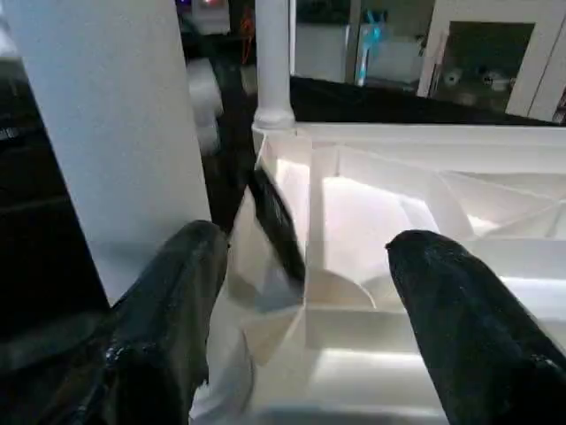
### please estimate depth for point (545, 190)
Around 37.2 centimeters.

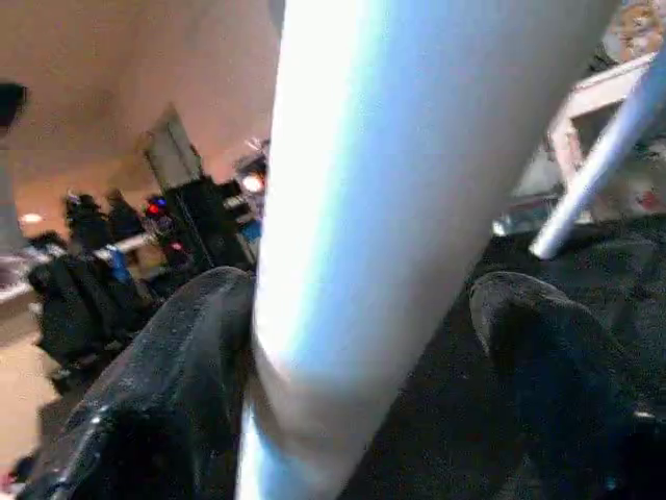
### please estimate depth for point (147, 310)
Around 152.8 centimeters.

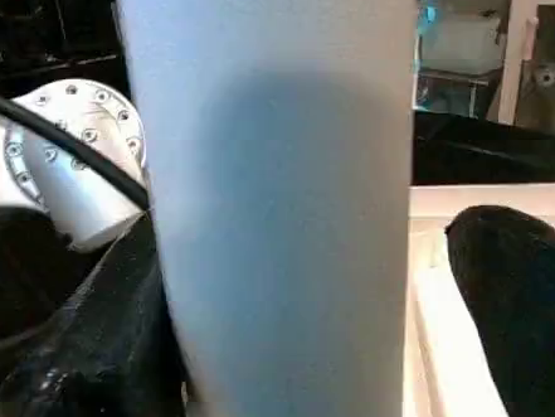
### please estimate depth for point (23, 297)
Around 39.8 centimeters.

